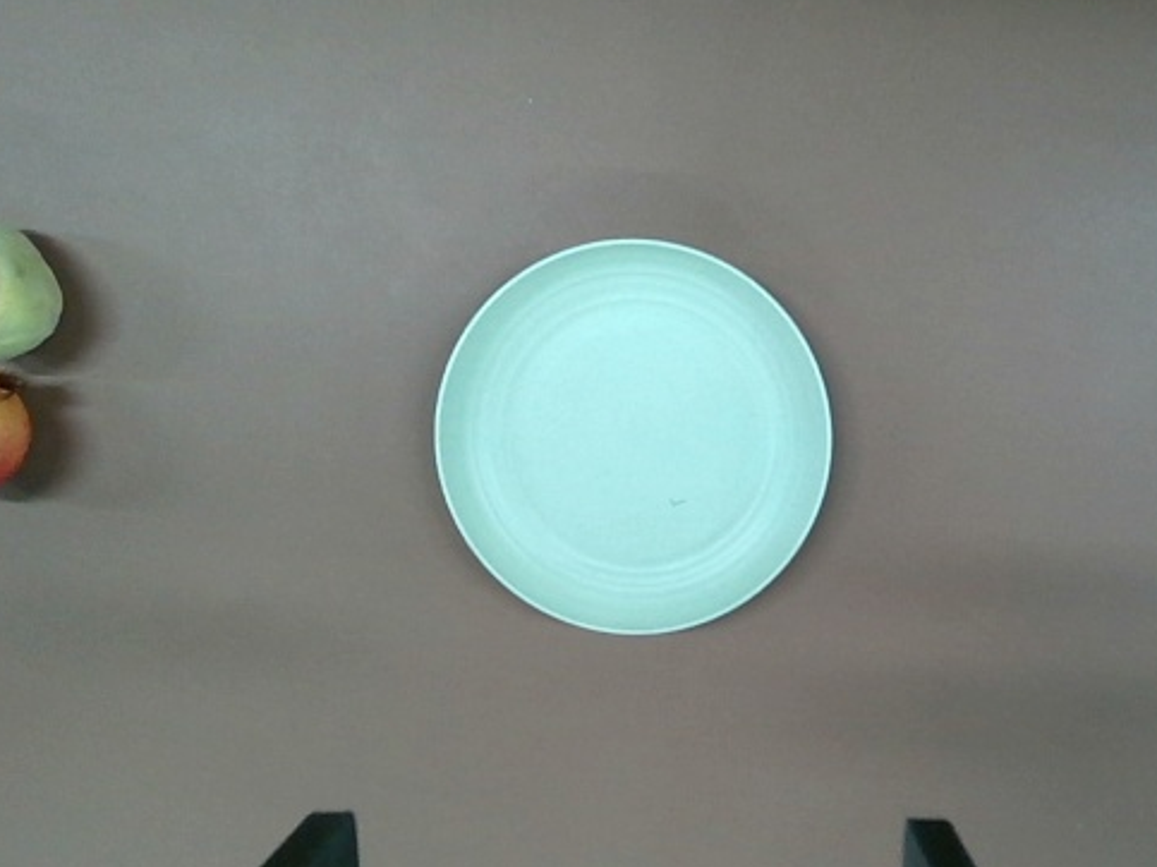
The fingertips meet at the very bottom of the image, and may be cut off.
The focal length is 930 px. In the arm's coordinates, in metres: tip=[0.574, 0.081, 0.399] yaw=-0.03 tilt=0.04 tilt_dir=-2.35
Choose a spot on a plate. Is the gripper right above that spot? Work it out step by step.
Plate: at (633, 427)
Going straight down, the gripper lands at: (693, 508)
Offset right in the image ≈ -0.034 m
Offset up in the image ≈ 0.048 m
Image right, in the arm's axes = (cos(yaw), sin(yaw)) = (cos(-0.03), sin(-0.03)) = (1.000, -0.030)
Image up, in the arm's axes = (-sin(yaw), cos(yaw)) = (0.030, 1.000)
Move = offset right · image right + offset up · image up = -0.034 · (1.000, -0.030) + 0.048 · (0.030, 1.000) = (-0.033, 0.049) m
Goal = tip + move = (0.574, 0.081) + (-0.033, 0.049) = (0.541, 0.130) m
Length of the move = √((-0.033)² + 0.049²) = 0.059 m
Lined up (within 0.02 m)? 0.059 ≥ 0.02, so no
